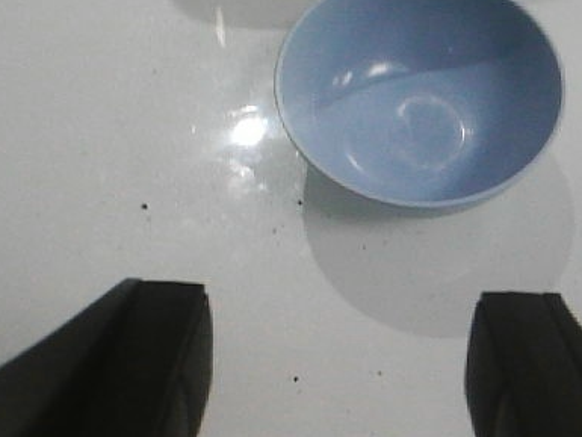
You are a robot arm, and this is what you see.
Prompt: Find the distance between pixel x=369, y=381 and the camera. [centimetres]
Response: ~34.1 cm

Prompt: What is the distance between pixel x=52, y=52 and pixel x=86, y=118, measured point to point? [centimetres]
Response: ~5.1 cm

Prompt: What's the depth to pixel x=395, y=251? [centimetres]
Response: ~36.4 cm

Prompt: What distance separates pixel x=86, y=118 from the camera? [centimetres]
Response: ~40.6 cm

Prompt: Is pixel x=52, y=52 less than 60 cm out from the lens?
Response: yes

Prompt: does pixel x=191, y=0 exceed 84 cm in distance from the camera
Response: no

